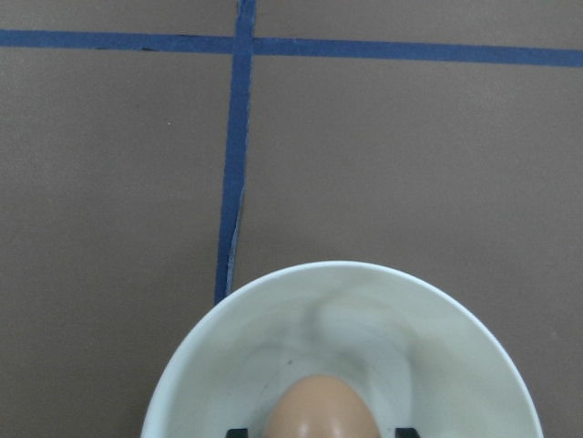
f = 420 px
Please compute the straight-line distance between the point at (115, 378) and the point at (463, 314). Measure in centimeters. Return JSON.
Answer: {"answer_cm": 13.6}
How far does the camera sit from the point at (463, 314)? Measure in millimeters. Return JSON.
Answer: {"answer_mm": 143}
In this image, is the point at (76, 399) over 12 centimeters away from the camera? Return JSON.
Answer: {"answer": true}
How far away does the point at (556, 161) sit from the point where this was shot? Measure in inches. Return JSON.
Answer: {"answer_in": 7.8}
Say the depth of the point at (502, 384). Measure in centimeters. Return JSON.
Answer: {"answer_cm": 14.1}
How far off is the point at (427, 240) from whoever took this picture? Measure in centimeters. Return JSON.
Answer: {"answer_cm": 18.8}
